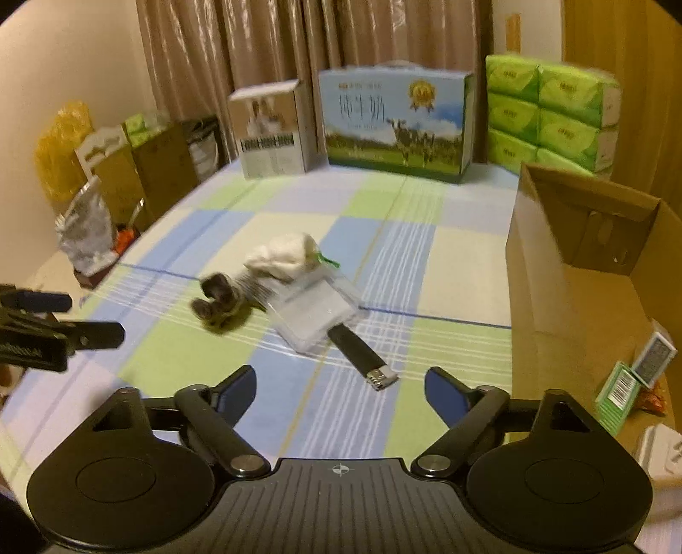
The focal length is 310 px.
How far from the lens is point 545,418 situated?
0.067 m

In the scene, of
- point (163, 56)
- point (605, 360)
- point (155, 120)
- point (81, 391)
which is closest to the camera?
point (605, 360)

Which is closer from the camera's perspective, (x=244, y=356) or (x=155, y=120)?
(x=244, y=356)

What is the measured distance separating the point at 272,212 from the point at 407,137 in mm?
276

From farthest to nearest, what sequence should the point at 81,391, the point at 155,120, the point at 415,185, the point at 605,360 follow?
the point at 155,120, the point at 415,185, the point at 81,391, the point at 605,360

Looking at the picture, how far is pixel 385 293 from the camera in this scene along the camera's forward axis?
13.97 inches

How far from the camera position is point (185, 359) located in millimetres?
312

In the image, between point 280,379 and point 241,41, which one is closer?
point 280,379

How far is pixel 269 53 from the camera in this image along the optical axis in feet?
3.965

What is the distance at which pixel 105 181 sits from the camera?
0.980 meters

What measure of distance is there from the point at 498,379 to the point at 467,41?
1400 mm

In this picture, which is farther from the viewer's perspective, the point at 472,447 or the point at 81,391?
the point at 81,391

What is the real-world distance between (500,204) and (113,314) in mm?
631

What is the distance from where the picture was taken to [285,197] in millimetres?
555

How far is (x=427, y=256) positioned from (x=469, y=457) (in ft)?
1.161

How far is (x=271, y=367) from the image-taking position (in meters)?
0.298

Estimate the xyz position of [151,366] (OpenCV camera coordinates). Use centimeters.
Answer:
(-20.8, 7.9, 30.6)

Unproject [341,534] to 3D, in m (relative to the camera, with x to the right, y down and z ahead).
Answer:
(0.000, 0.038, 0.040)

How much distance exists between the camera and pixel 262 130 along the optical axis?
1.819 ft

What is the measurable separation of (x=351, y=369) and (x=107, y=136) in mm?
1649

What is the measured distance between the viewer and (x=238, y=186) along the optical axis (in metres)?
0.617

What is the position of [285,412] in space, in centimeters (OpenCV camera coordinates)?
(-4.6, 10.1, 26.1)

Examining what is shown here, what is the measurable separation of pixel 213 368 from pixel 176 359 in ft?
0.168
